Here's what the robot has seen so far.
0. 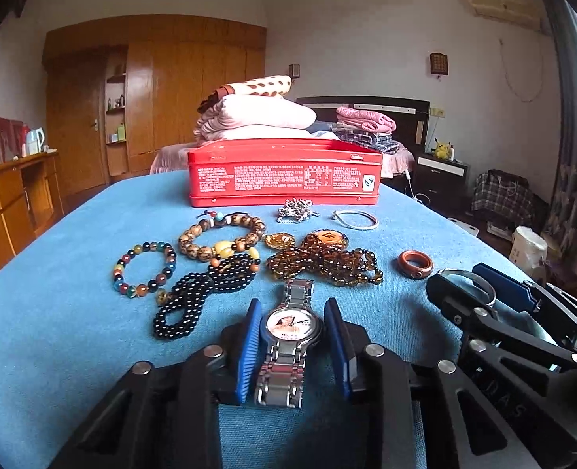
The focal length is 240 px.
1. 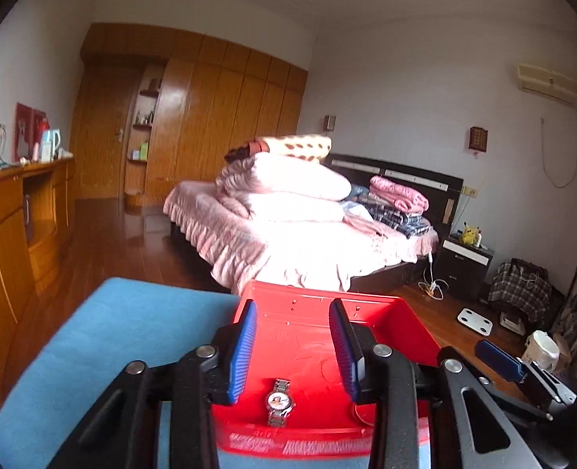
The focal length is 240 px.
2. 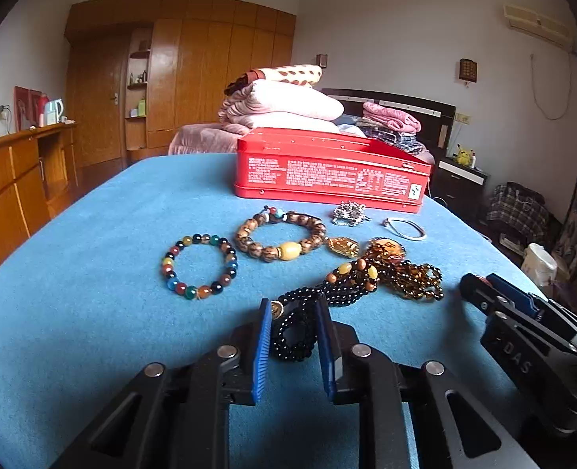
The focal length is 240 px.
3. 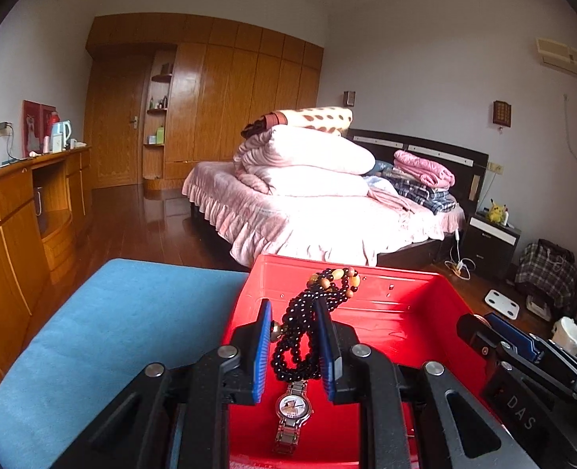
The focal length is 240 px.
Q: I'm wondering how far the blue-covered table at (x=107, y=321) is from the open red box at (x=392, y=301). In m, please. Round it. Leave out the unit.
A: 0.4
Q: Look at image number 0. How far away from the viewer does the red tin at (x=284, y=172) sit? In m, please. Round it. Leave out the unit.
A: 0.3
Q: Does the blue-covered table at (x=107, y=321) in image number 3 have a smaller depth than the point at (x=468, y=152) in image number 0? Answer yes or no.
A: Yes
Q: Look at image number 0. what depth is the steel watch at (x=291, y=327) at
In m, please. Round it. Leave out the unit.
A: 0.1
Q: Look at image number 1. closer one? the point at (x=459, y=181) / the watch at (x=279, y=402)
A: watch at (x=279, y=402)
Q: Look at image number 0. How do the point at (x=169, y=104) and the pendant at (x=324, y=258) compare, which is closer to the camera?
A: pendant at (x=324, y=258)
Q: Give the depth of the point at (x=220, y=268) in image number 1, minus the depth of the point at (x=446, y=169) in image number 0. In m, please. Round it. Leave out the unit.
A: -0.7
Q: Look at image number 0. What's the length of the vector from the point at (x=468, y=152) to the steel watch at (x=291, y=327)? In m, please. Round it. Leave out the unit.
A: 2.6
